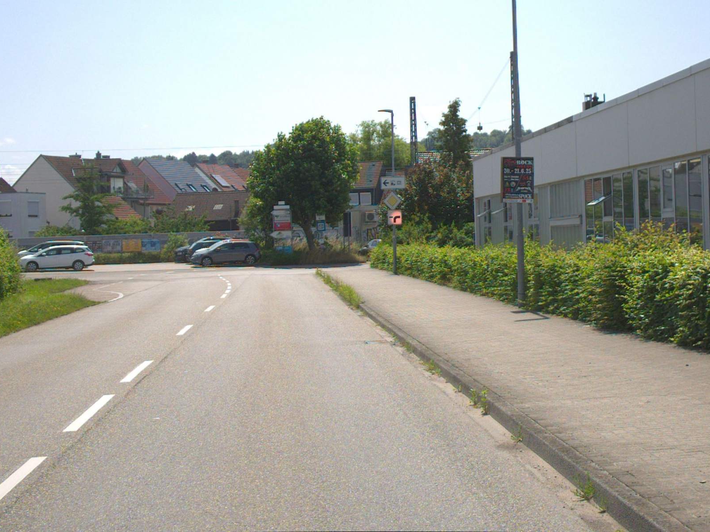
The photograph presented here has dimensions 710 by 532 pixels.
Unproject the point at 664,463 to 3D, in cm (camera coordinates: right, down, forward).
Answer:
(189, 120, 929)

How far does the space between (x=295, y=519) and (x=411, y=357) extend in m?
11.8

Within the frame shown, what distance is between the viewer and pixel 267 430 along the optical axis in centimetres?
1218

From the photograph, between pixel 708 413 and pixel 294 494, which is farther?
pixel 708 413

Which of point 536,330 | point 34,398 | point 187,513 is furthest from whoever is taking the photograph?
point 536,330

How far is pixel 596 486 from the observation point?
8803 millimetres

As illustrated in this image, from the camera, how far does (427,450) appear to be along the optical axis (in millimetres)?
11101

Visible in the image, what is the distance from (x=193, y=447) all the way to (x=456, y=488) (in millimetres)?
2639

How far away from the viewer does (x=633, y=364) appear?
1590 cm

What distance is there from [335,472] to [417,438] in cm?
184

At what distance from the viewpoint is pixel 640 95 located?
32062mm

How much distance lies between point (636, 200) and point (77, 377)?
60.0ft

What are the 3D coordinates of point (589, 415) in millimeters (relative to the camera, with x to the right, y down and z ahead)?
(1824, 1157, 11808)

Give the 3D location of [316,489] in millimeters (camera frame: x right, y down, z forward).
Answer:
(-235, 1361, 9324)

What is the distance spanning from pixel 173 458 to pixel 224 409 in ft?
9.59

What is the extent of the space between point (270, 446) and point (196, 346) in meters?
11.0

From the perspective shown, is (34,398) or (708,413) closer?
(708,413)

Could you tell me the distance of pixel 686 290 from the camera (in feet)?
59.9

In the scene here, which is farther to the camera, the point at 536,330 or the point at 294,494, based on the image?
the point at 536,330

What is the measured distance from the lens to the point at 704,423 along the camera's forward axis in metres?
10.9

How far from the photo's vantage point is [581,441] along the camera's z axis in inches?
409

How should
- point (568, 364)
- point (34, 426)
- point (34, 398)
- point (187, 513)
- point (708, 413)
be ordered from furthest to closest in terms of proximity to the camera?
point (568, 364), point (34, 398), point (34, 426), point (708, 413), point (187, 513)

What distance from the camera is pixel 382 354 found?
20.6 m
